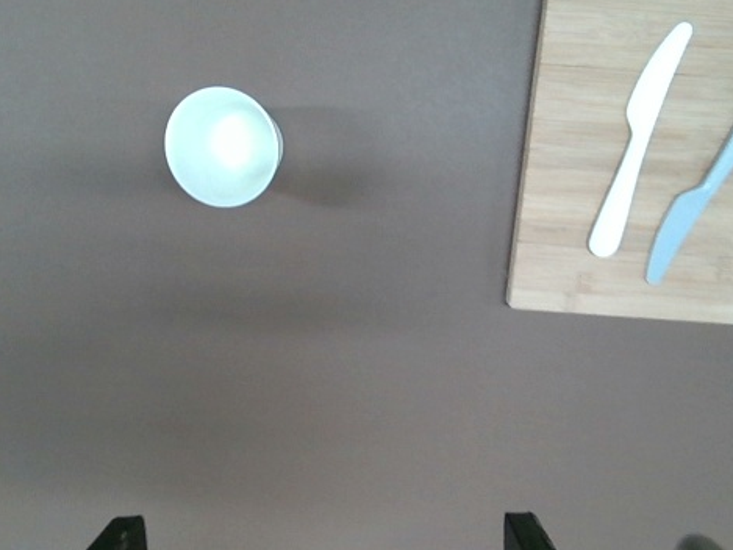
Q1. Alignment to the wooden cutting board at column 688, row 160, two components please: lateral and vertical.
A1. Right by 254 mm, up by 132 mm

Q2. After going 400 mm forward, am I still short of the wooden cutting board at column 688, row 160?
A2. Nope

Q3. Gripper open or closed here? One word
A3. Open

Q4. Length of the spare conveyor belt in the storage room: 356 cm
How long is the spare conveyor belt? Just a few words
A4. 356 cm

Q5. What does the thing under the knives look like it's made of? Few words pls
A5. Light wood, maybe bamboo

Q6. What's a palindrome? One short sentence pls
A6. It's a word or phrase that reads the same forwards and backwards.

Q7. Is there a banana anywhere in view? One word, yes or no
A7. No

